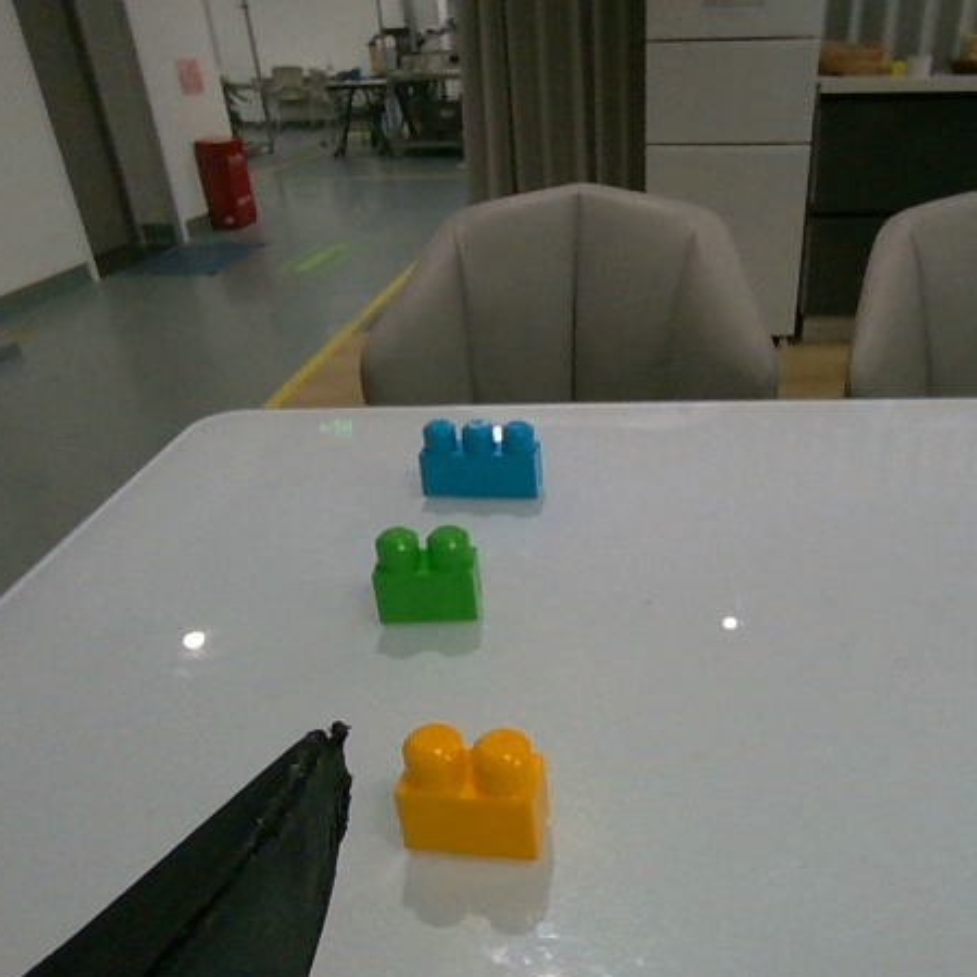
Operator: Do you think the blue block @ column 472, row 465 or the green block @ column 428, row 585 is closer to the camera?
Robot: The green block
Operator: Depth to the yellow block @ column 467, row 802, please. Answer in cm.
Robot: 38 cm
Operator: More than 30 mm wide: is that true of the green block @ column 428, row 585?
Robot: Yes
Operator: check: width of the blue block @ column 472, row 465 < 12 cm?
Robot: Yes
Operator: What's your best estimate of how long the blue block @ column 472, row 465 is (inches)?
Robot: 4 in
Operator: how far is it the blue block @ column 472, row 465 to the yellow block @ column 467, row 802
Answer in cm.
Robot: 36 cm
